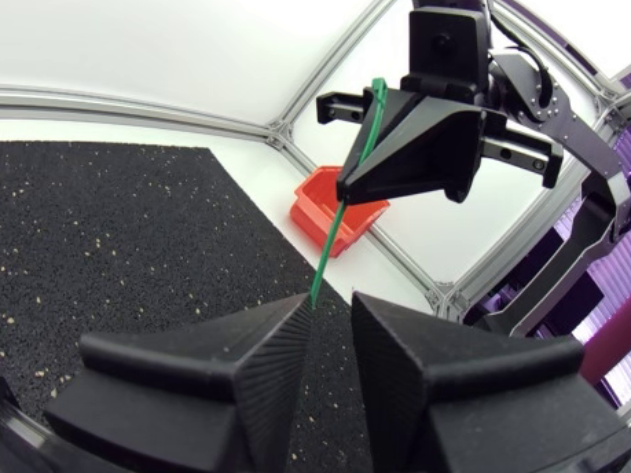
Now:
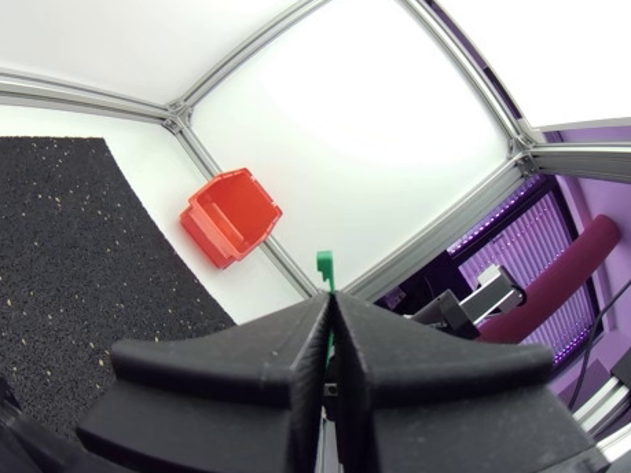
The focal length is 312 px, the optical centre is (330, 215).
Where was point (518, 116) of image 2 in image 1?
[594, 71]
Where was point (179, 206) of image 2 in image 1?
[288, 202]
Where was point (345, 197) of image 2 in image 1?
hidden
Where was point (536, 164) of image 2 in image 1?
[624, 116]
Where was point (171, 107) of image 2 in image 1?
[271, 126]
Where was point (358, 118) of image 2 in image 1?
hidden
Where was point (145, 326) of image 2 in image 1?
[248, 289]
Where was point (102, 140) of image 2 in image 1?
[207, 150]
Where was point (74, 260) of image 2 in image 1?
[182, 231]
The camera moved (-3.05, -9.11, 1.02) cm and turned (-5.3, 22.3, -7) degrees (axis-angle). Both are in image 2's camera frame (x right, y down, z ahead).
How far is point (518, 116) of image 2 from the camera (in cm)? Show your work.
In image 1: (594, 71)
Lens distortion: too large to triangulate
Depth by eye ≈ 73.8 cm
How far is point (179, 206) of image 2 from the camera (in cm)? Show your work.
In image 1: (288, 202)
Lens distortion: too large to triangulate
Depth by eye ≈ 58.1 cm
